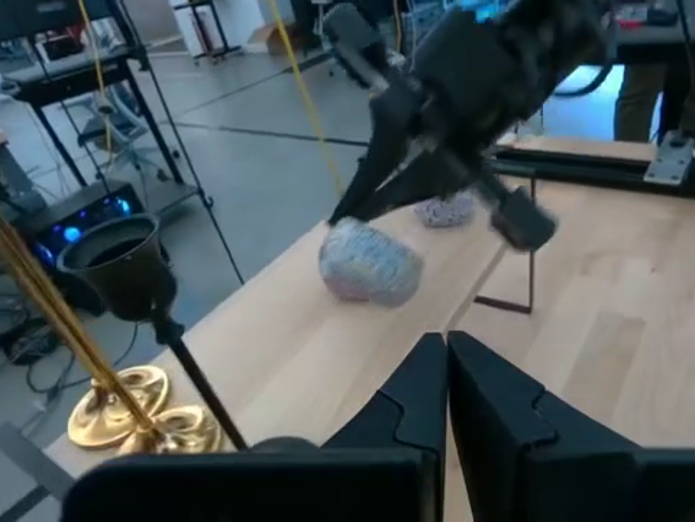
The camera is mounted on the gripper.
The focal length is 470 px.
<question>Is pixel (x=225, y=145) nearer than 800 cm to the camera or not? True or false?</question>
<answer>True</answer>
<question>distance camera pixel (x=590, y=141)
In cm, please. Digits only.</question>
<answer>83</answer>
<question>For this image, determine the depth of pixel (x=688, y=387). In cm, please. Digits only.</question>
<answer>40</answer>
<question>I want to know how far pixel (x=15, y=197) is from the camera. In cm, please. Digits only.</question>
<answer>234</answer>
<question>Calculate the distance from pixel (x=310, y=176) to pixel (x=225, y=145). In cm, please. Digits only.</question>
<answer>123</answer>
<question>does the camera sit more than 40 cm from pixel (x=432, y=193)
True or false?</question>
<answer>False</answer>
